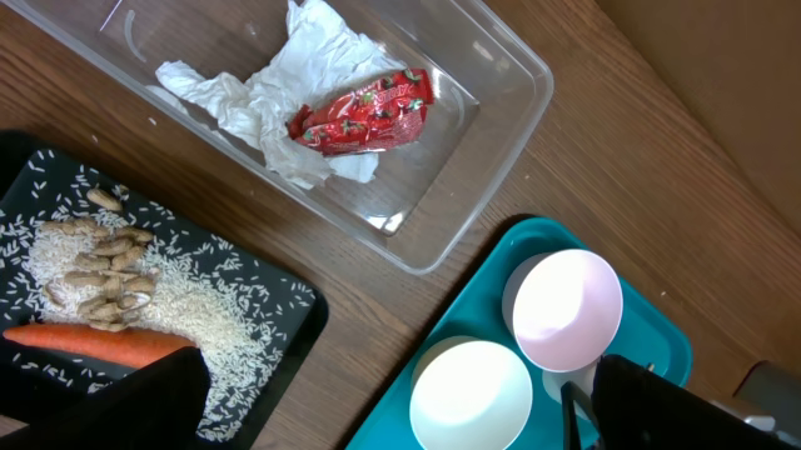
**Question:** Is the gripper to the left of the red wrapper at (371,120) in the image?
**Answer:** no

**Question:** How far forward of the tool tip is the black tray at (38,395), along the tool axis?
**Answer:** 15.8 centimeters

**Question:** What vertical offset, in the gripper frame, lies between the black tray at (38,395) and the gripper's approach axis?
**Answer:** 19.2 centimeters down

**Question:** Test item: indicate whether the black tray at (38,395) is located left or right of the gripper.
**Answer:** left

**Question:** Is the carrot at (132,348) inside 50 centimeters of the manipulator's finger tips?
**Answer:** yes

**Question:** Report the depth value at the red wrapper at (371,120).
**Answer:** 31.0 centimeters

